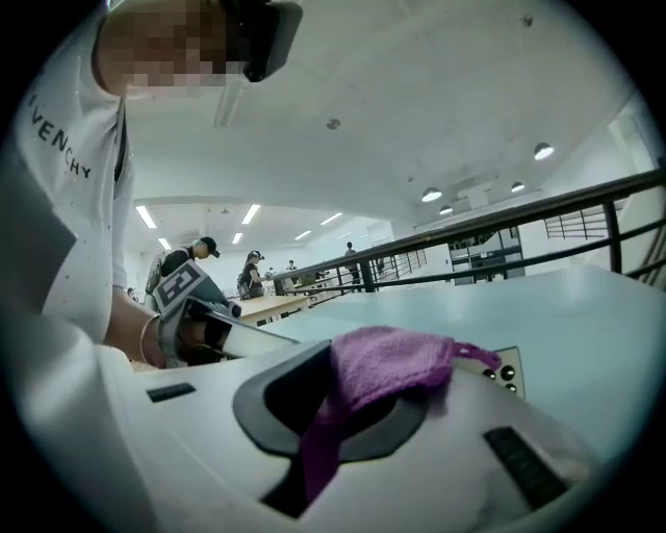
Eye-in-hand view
[request] point column 342, row 178 vs point column 370, row 128, which is further away
[reply] point column 342, row 178
[request] Measured from the camera, is point column 341, row 261 farther than point column 340, row 160?
[reply] no
[request] What distance is point column 322, row 202 from the camera at? Answer in m. A rough figure will do.
[reply] 3.0 m
[request] Where along the depth axis is point column 327, row 198, counting from the camera? Answer in m. A rough figure will do.
[reply] 3.1 m
[request] does the camera sit more than 0.26 m from point column 245, row 351
[reply] no
[request] How far is it from point column 341, row 261 over to point column 340, row 160? Answer in m. A rough figure will do.
[reply] 3.0 m
